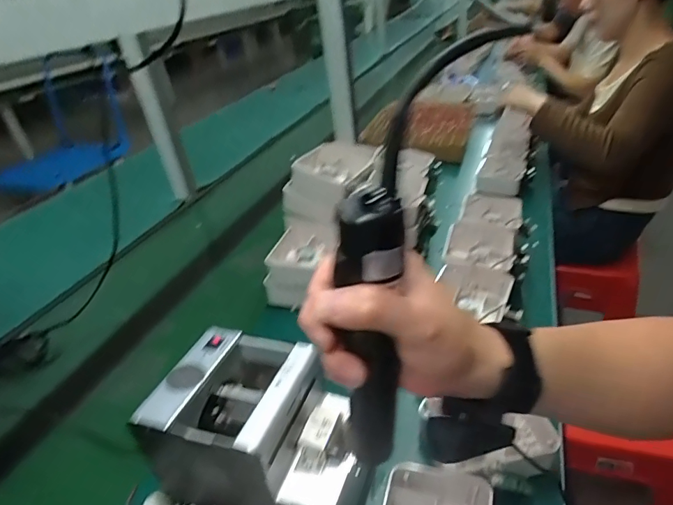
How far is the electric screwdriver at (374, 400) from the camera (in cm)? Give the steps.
Opposite edges: (374, 187), (364, 465)
Actual span across the view ≈ 17.5 cm
Apparent span = √((374 - 364)² + (465 - 187)²) = 278 px
Focal length ≈ 460 px
Distance = focal length × actual span / apparent span = 460 × 17.5 / 278 = 29.0 cm
